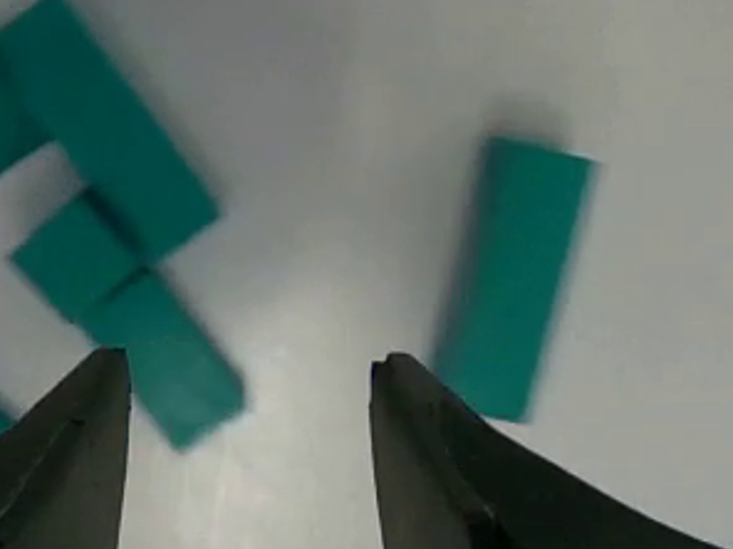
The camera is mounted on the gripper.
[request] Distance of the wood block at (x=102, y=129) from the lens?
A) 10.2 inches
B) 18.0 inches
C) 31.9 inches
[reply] A
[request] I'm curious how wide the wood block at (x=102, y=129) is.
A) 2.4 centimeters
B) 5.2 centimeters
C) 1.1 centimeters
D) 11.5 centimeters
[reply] A
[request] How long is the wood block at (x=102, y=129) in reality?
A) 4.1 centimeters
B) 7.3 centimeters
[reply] B
